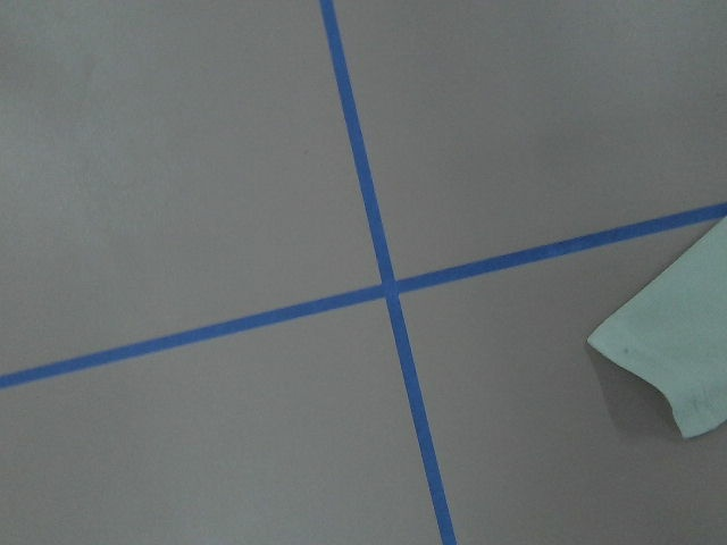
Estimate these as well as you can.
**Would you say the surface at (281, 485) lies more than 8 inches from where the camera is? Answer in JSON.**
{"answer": true}

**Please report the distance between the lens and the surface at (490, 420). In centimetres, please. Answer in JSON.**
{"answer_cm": 37.7}

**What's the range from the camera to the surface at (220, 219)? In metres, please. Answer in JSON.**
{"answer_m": 0.401}

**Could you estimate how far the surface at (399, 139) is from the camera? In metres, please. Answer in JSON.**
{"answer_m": 0.391}

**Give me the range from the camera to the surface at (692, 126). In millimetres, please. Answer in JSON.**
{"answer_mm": 372}

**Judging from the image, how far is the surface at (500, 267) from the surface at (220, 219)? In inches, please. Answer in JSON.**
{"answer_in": 8.3}

